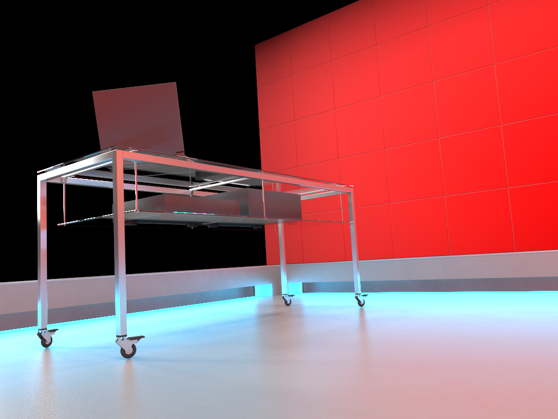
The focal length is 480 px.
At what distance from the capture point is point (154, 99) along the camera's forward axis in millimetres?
1846

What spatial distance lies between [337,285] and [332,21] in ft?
8.74

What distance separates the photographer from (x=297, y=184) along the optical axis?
93.2 inches

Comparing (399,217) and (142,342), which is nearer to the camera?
(142,342)

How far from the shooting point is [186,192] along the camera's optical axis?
250 centimetres

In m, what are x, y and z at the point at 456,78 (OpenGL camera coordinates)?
(1.49, 1.10, -4.06)

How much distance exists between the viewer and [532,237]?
3641mm

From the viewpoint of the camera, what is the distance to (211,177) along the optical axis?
2.25 meters

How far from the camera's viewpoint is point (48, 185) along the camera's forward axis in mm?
3460

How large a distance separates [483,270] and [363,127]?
1.97 meters

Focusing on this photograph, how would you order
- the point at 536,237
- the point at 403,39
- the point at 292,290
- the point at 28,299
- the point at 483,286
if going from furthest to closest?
the point at 403,39
the point at 292,290
the point at 536,237
the point at 483,286
the point at 28,299

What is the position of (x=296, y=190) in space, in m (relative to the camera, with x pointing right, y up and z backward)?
(0.10, 0.11, -2.80)

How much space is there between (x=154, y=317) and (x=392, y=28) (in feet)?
10.9

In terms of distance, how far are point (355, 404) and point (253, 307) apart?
86.5 inches

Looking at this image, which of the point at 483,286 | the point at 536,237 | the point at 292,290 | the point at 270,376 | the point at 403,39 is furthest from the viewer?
the point at 403,39

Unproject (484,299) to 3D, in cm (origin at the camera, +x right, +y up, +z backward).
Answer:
(116, -51, -272)

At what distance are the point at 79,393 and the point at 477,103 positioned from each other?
3733 mm

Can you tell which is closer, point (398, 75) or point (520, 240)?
point (520, 240)

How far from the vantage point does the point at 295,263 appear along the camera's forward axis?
197 inches

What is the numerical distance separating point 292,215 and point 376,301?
0.85m

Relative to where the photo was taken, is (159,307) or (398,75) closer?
(159,307)

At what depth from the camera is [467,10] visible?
403 cm

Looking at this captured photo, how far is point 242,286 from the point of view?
12.3 ft
